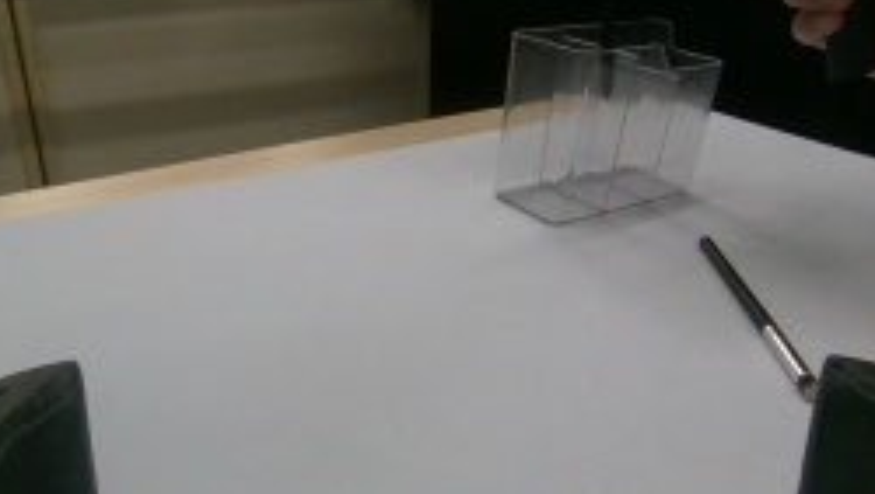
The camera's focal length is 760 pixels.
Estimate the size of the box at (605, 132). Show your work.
True size ≈ 12.3 cm
Edges: (596, 214), (619, 23)
Size in pixels = √((619 − 596)² + (214 − 23)²) = 192 px
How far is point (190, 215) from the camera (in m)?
0.445
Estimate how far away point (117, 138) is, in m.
1.542
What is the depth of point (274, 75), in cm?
167.4
